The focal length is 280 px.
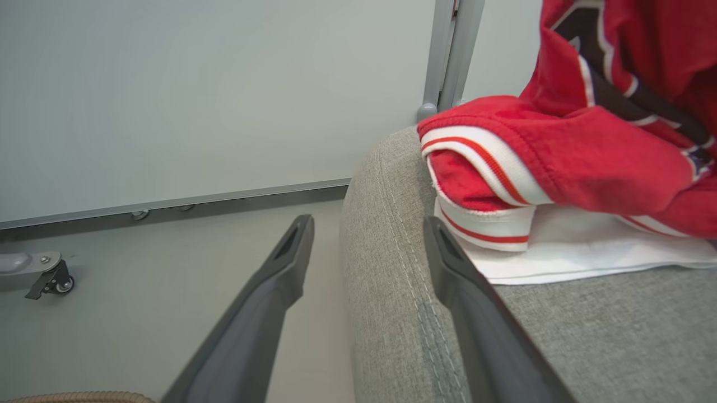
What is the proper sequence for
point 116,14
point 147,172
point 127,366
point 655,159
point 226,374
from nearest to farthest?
point 226,374
point 655,159
point 116,14
point 127,366
point 147,172

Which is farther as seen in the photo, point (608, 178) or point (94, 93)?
point (94, 93)

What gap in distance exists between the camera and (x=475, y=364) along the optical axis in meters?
0.06

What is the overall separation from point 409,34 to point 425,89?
0.10m

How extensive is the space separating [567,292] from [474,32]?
1.600ft

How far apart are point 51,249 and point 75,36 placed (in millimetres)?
508

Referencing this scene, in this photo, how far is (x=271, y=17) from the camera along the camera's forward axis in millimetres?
402

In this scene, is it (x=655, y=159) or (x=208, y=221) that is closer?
(x=655, y=159)

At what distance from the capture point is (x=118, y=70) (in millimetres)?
410

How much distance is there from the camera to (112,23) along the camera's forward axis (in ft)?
1.21

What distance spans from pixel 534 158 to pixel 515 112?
0.116 feet

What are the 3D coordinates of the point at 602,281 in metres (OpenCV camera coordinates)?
(0.111, 0.037, 0.121)

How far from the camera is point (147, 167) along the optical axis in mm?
526

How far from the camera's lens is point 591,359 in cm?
10.2

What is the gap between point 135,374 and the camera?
16.26 inches

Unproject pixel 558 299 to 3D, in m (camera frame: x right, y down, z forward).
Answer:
(0.090, 0.044, 0.121)

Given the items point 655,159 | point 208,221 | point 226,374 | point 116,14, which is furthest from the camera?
point 208,221

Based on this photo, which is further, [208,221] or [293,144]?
[208,221]

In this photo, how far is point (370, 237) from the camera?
0.21 m

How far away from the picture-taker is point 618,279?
0.393 feet

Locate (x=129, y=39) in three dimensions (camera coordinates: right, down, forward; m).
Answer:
(-0.337, -0.239, 0.386)

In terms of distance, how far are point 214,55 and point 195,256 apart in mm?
396

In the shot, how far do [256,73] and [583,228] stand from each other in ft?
1.57
